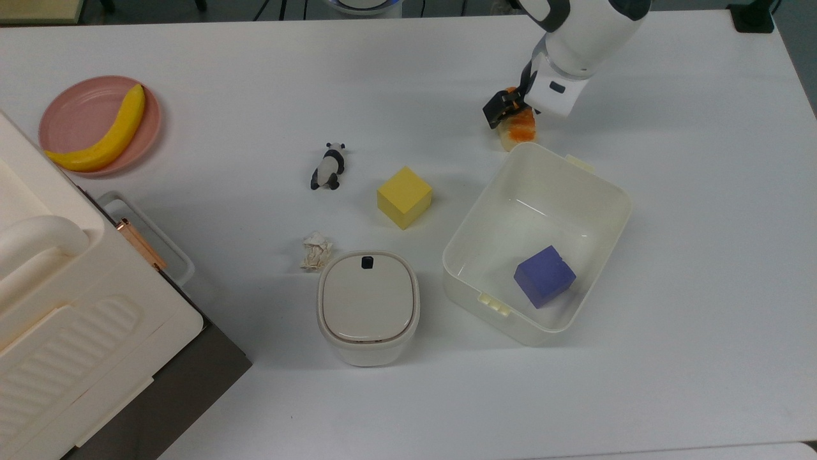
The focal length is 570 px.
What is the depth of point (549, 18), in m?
0.715
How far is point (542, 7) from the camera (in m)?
0.708
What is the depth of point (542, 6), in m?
0.708
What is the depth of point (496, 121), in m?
0.945
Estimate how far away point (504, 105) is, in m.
0.867
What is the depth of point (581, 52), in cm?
71.8
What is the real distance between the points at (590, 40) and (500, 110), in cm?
20.7
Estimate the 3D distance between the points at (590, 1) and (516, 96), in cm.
22.7
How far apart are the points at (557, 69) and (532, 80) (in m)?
0.037
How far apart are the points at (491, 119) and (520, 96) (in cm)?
5.9
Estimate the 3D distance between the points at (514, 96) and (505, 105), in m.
0.022
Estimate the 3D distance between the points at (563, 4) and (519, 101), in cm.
20.1
